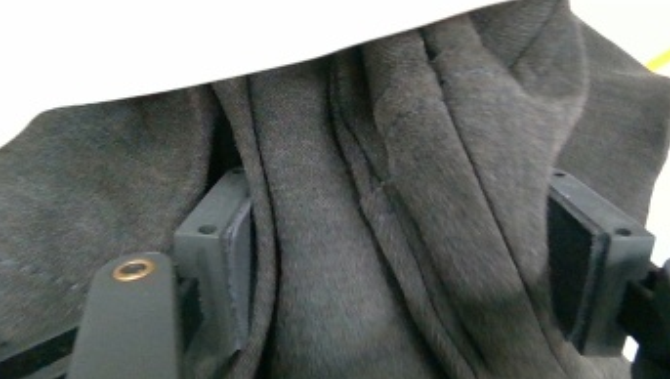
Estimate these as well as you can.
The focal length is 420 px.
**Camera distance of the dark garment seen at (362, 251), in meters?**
I'd estimate 0.08 meters.

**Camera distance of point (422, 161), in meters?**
I'd estimate 0.08 meters.

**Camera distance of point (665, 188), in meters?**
I'd estimate 0.20 meters.

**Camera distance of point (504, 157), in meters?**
I'd estimate 0.08 meters.

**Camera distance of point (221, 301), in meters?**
I'd estimate 0.07 meters.

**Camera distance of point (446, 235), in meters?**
I'd estimate 0.08 meters.

